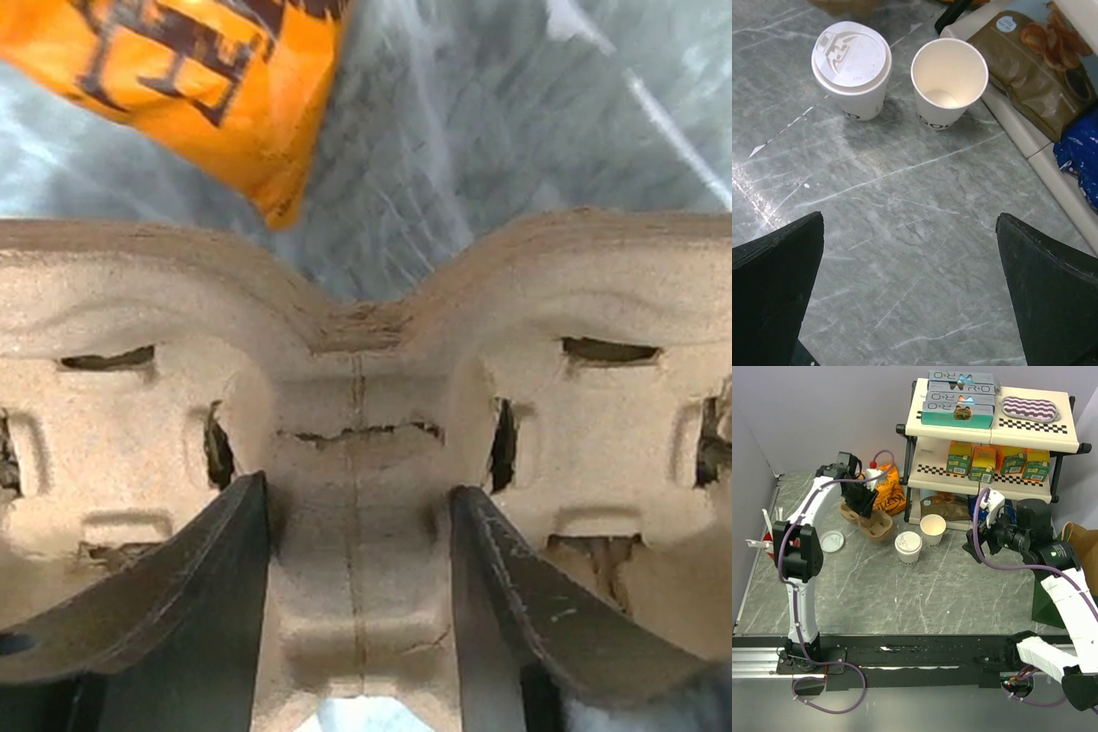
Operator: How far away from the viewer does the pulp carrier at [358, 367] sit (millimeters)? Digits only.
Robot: 135
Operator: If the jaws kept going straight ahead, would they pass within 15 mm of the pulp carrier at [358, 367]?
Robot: No.
